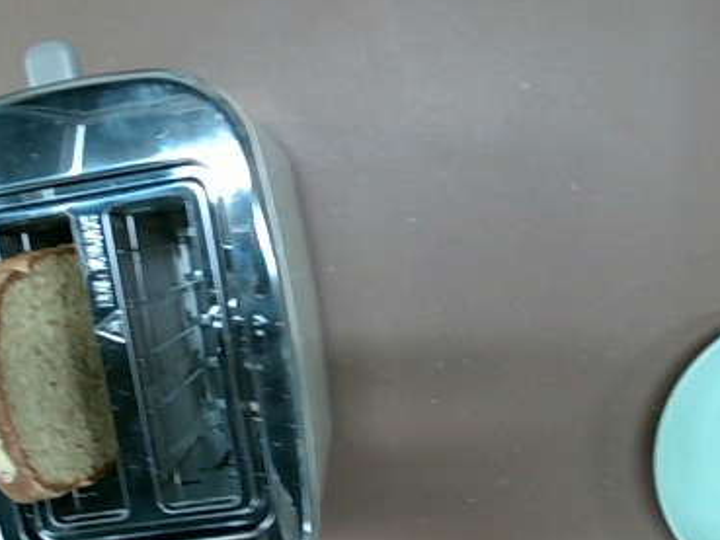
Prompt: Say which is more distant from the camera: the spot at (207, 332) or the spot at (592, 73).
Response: The spot at (592, 73).

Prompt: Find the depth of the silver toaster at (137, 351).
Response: ~32.8 cm.

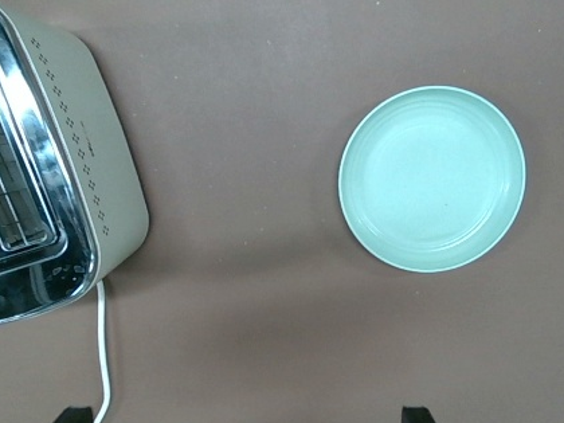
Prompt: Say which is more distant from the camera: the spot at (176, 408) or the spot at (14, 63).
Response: The spot at (176, 408).

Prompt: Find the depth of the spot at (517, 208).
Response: ~56.0 cm.

